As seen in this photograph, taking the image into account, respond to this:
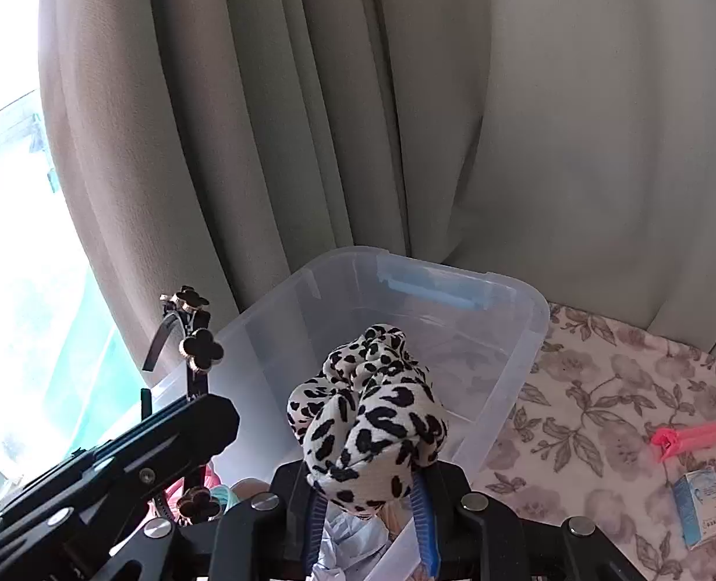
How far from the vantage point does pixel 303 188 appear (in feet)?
1.19

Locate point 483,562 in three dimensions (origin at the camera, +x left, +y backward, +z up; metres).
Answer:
(-0.023, -0.048, -0.049)

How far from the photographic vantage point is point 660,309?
1.073 feet

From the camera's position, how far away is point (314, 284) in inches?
12.55

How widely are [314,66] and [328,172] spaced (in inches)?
5.10

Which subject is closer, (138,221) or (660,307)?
(138,221)

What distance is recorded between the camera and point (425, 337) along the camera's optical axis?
1.055 ft

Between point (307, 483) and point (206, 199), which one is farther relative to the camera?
point (206, 199)

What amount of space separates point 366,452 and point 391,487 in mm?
14

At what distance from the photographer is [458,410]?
0.34 m

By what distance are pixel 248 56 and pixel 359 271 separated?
23.2cm

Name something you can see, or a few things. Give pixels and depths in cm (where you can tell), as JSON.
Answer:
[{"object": "headband", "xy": [195, 337]}, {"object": "small blue-white box", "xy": [702, 506]}, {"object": "floral cloth", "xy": [609, 395], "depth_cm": 31.3}, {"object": "black-and-white spotted scrunchie", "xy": [367, 424], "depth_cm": 8.1}, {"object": "container", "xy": [524, 325]}, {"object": "pink clip", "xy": [687, 436]}]

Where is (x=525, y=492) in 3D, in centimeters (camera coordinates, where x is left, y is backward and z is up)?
(-15.0, -25.4, -17.5)

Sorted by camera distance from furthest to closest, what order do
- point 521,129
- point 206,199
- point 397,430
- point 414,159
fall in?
point 414,159 → point 521,129 → point 206,199 → point 397,430

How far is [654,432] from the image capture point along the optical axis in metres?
0.26

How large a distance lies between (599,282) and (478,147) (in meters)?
0.22

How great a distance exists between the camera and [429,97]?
1.214 ft

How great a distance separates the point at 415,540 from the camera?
116 millimetres
